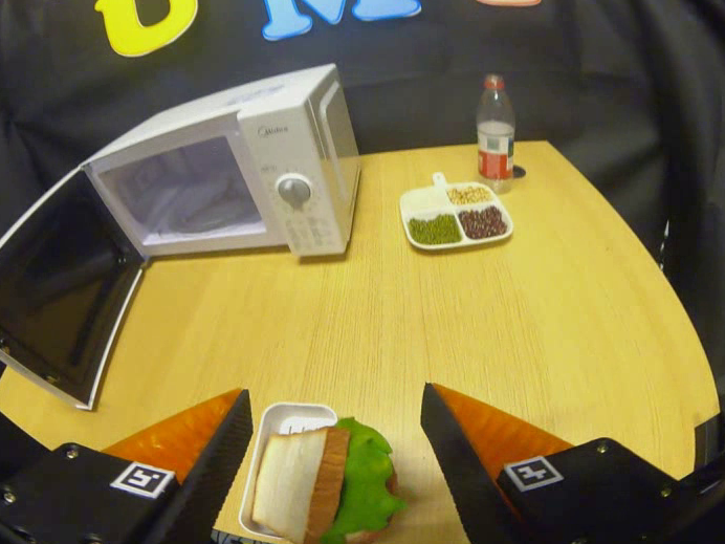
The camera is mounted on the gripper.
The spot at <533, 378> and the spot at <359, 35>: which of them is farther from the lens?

spot at <359, 35>

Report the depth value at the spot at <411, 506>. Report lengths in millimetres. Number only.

217

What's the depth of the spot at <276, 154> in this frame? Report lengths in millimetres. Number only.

346

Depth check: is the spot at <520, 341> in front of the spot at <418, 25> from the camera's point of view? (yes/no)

Yes.

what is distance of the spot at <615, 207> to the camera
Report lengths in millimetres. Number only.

748

